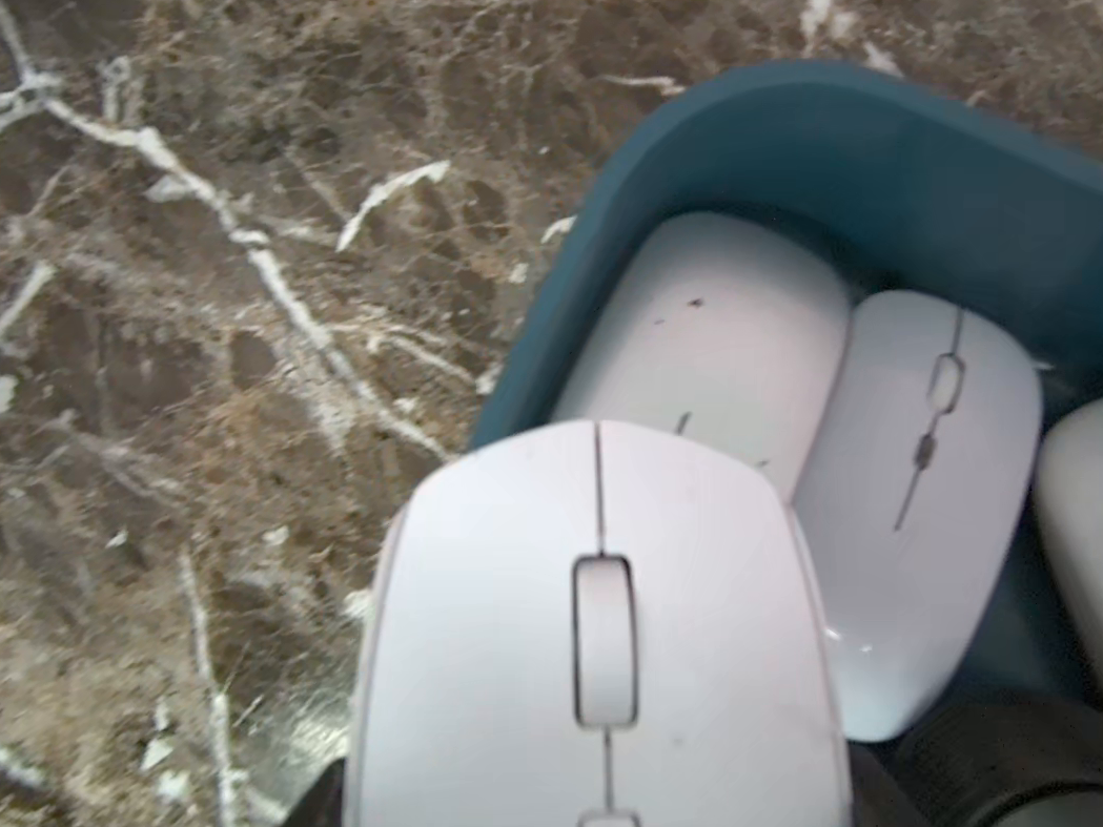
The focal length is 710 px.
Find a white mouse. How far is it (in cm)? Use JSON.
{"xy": [597, 807], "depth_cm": 7.4}
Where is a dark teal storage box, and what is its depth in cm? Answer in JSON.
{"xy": [1067, 277], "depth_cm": 17.2}
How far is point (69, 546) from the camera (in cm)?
21.8
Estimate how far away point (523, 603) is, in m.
0.080
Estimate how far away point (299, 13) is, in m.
0.233
